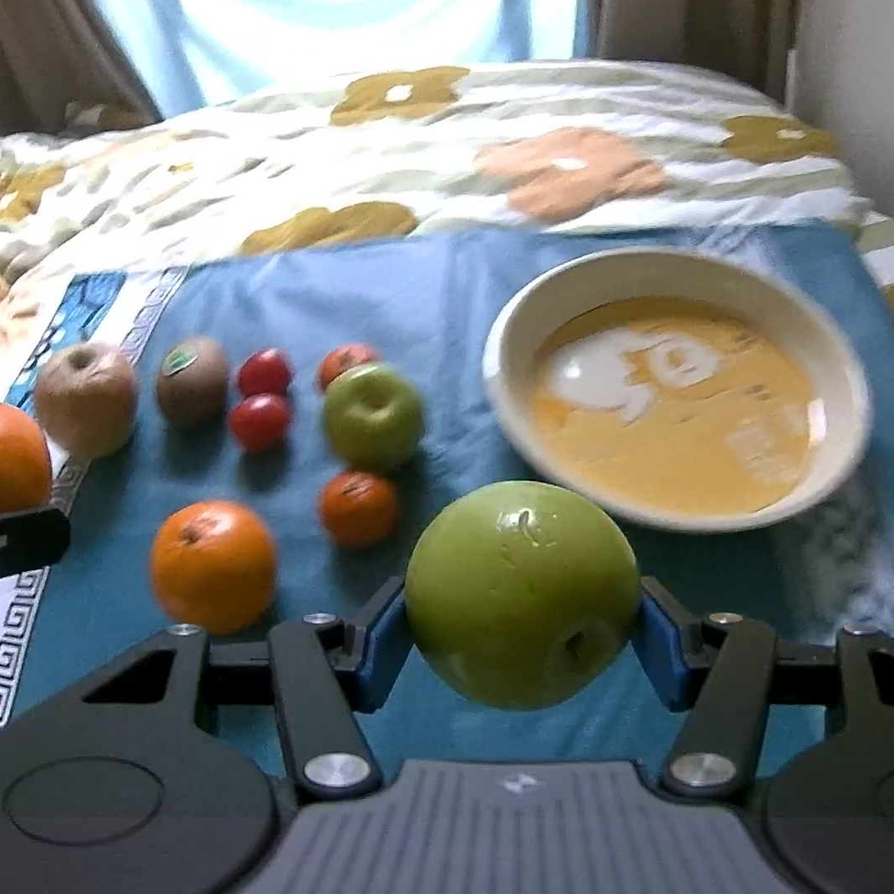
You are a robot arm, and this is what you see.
### To crop this photo so the brown kiwi stays in but the big green apple @ x=522, y=593 is cut off, which side should I trim from, left or right?
right

### Which side, left or right, should the arm veer to avoid clipping the brown kiwi?
right

### With x increasing rightward in the image, would sorting the list [the small mandarin @ x=360, y=507, the brownish apple @ x=86, y=399] by descending x leave it unchanged?
yes

### Which of the smaller green apple @ x=374, y=417 or the brownish apple @ x=86, y=399 would come nearer the other if slid leftward in the camera's view?
the smaller green apple

